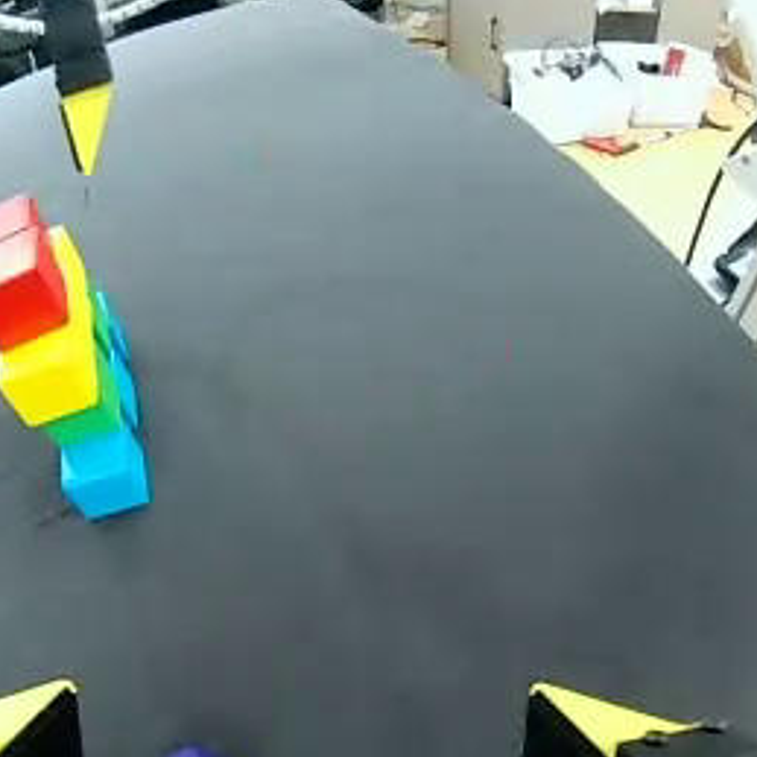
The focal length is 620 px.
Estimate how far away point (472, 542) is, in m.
0.25
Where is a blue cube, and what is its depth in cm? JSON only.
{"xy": [106, 472], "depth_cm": 25.1}
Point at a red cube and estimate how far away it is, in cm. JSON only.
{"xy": [16, 282], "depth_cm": 18.9}
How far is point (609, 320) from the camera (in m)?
0.30
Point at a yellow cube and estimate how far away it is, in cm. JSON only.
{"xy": [48, 375], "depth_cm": 20.9}
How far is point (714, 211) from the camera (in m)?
1.42
